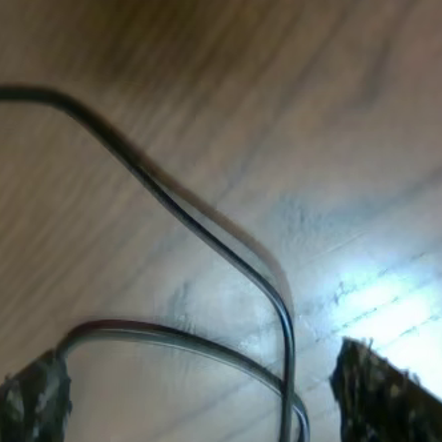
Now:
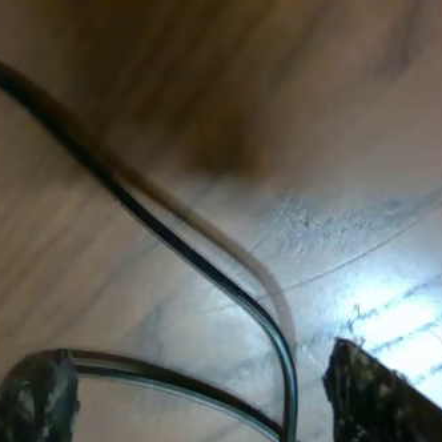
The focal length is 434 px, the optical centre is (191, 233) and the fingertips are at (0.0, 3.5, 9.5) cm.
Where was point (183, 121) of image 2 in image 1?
[208, 140]
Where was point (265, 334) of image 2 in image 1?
[271, 307]
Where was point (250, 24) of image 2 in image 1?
[261, 68]
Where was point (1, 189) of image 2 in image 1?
[65, 192]
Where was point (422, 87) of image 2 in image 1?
[388, 115]
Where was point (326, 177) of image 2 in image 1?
[318, 183]
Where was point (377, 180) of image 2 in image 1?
[355, 186]
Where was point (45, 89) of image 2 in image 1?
[104, 115]
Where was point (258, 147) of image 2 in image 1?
[266, 159]
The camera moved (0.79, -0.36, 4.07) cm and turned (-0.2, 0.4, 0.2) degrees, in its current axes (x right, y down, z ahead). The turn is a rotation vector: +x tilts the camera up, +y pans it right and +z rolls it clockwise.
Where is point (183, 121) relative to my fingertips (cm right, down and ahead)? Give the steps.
Match in image 1: (208, 140)
Lens distortion: small
With the camera's turn undone = (208, 140) rotated by (0.2, -0.4, -0.2) degrees = (205, 138)
Disparity in x = 205 - 183 = 22 px
Pixels from centre = 205 - 191 = 14 px
Depth = (focal length × move right - pixels from centre × move ahead) / disparity = (434 × 0.79 - 14 × 4.07) / 22 = (342.86 - 56.98) / 22 = 285.88 / 22 = 13.0 cm
Right of the camera = (x - centre x) × depth / focal length = (183 - 191) × 13.0 / 434 = -0.2 cm
Down from the camera = (y - centre y) × depth / focal length = (121 - 233) × 13.0 / 434 = -3.4 cm
From the fingertips = (right, down, depth) - fingertips = (-0.2, -3.4, 13.0) - (0.0, 3.5, 9.5) = (-0.2, -6.9, 3.5) cm
Would the fingertips close on that exact spot? no
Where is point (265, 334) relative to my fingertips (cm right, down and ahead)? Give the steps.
Match in image 1: (271, 307)
Lens distortion: small
With the camera's turn undone = (271, 307) rotated by (0.2, -0.4, -0.2) degrees = (268, 305)
Disparity in y = 305 - 334 = -29 px
Pixels from centre = 305 - 233 = 72 px
Depth = (focal length × move down - pixels from centre × move ahead) / disparity = (434 × (-0.36) - 72 × 4.07) / (-29) = (-156.24 - 293.04) / (-29) = -449.28 / (-29) = 15.5 cm
Right of the camera = (x - centre x) × depth / focal length = (265 - 191) × 15.5 / 434 = 2.6 cm
Down from the camera = (y - centre y) × depth / focal length = (334 - 233) × 15.5 / 434 = 3.6 cm
From the fingertips = (right, down, depth) - fingertips = (2.6, 3.6, 15.5) - (0.0, 3.5, 9.5) = (2.6, 0.1, 6.0) cm
Would the fingertips close on that exact spot? no
